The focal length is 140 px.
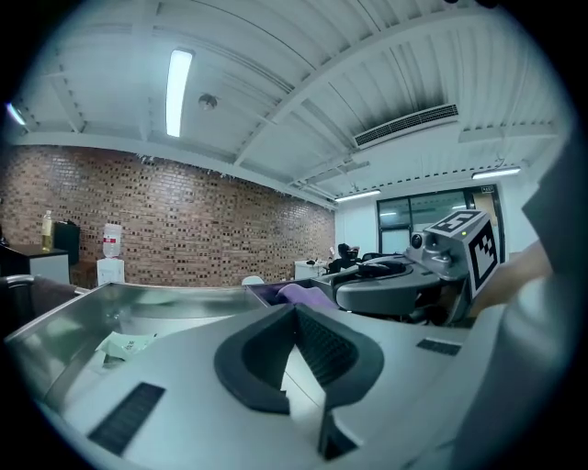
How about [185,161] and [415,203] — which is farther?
[415,203]

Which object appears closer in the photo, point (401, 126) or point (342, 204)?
point (401, 126)

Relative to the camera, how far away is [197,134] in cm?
215.8

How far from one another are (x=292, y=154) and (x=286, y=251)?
2705mm

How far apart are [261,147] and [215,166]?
116.9 centimetres

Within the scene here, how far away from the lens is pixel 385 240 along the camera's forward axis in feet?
15.014

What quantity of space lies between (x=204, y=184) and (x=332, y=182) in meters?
3.713

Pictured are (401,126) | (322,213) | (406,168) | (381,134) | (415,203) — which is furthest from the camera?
(322,213)

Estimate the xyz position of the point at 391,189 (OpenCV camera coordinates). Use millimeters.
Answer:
(3440, -1520, 4317)

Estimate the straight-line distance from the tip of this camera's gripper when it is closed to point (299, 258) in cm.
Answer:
456.1

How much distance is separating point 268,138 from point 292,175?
170.2cm

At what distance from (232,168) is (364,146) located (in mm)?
2962

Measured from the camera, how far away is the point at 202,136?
223.7 cm

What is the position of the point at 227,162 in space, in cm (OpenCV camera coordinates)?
(-171.9, -172.5, 300.2)

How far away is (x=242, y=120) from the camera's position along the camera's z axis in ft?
6.591

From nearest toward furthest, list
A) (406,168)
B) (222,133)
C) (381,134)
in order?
(381,134), (222,133), (406,168)

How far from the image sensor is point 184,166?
2.324 meters

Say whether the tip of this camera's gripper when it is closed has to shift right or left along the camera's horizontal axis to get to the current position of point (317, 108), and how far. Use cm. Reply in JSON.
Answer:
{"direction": "right", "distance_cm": 32.4}

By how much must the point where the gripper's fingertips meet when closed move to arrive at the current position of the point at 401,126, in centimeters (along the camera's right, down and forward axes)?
(162.6, -169.4, 140.7)

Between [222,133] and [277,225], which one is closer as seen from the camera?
[222,133]

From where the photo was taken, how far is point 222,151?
2.826m

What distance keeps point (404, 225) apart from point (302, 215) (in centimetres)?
361.9

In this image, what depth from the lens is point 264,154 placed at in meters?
3.071

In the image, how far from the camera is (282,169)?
148.79 inches

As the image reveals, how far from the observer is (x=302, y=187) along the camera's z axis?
14.659 ft

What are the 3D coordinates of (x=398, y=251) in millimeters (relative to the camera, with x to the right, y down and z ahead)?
(3567, 694, 4199)

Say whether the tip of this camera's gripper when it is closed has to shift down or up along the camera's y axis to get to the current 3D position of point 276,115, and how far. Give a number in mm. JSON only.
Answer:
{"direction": "up", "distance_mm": 1826}
